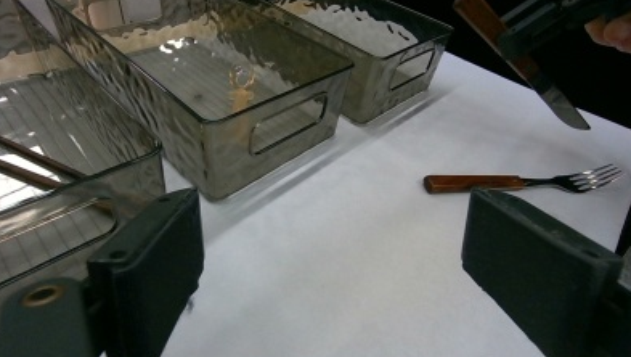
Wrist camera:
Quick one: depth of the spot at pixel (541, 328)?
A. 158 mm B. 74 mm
B.
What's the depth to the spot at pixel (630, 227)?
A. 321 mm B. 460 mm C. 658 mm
A.
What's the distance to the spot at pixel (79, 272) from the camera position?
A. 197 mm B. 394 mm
A.
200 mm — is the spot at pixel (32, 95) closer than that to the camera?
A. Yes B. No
B.
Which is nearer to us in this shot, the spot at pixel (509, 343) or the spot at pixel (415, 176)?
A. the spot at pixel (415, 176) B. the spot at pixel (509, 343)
B.
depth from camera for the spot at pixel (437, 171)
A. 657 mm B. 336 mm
B.
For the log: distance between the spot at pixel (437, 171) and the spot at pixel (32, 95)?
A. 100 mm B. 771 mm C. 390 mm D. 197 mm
C.
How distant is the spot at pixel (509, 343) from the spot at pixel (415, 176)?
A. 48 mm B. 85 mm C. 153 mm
C.
